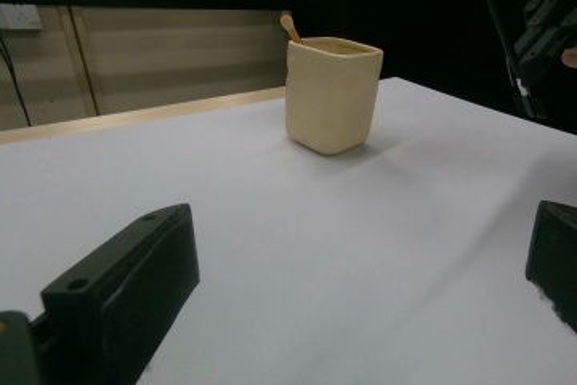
- I'm wondering whether the cup is less wide than 7.1 centimeters. Answer yes or no.
- no
- What distance separates the cup from the camera?
- 32.9 centimeters
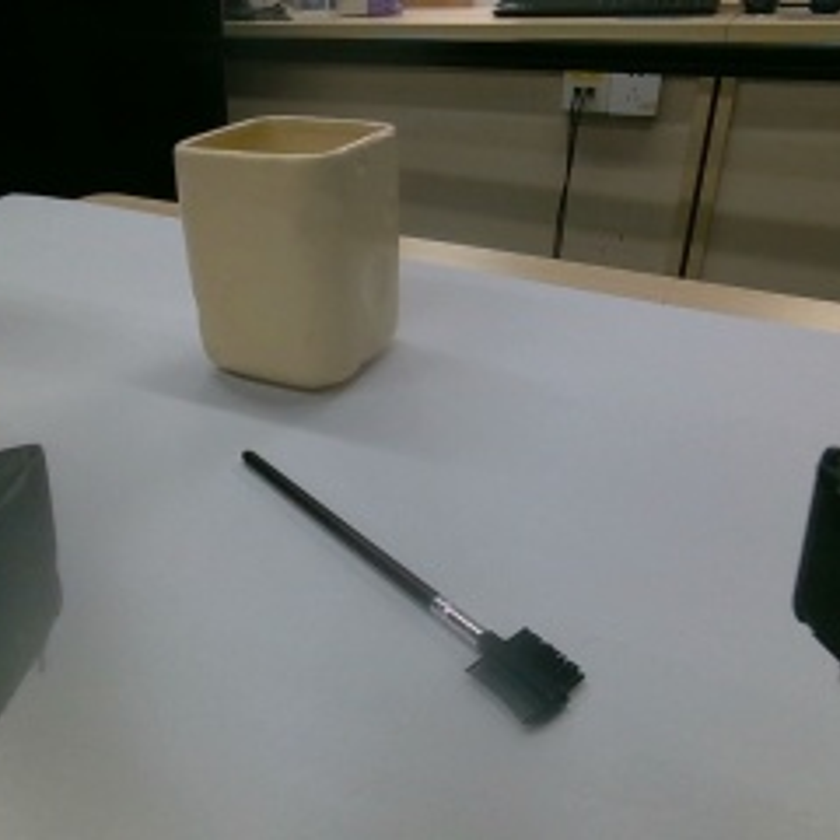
- I'm wondering whether the cream square cup is less wide than 19 centimeters. Answer yes or no.
- yes
- What distance separates the brush located at x=530, y=673 from the camera?
- 21.1 centimeters
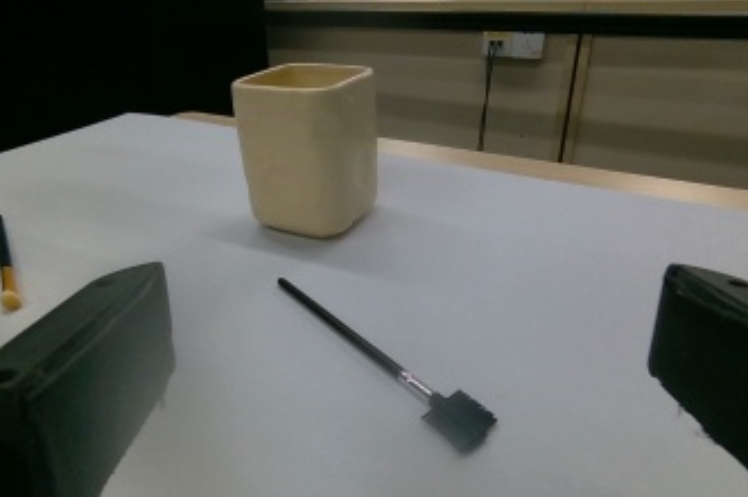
- What distance separates the brush located at x=457, y=416 from the camera?
- 21.4 centimeters
